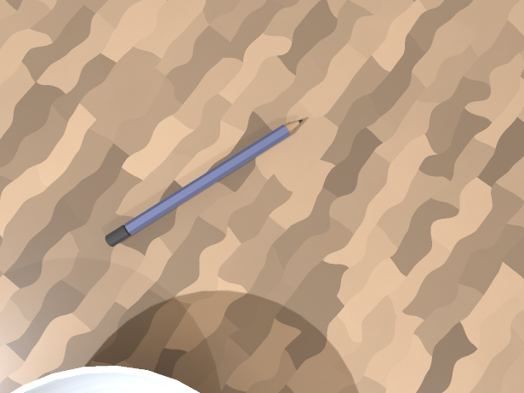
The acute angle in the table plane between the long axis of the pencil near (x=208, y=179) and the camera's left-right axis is 33°.
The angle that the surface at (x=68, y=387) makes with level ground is 58°.
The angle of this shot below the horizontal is 85°.
